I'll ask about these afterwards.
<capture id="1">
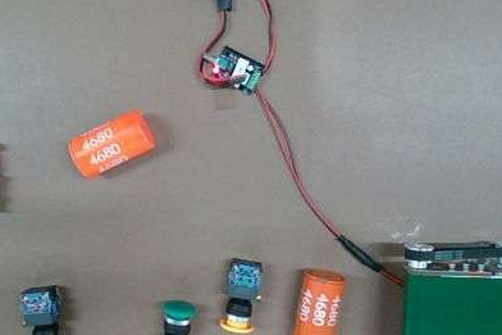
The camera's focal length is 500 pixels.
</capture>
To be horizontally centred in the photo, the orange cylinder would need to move right.
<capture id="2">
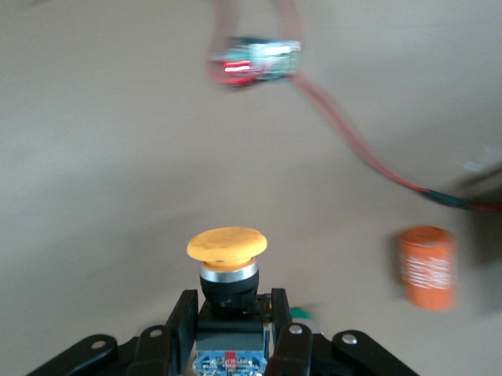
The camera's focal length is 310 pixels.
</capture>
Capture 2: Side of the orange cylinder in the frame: right.
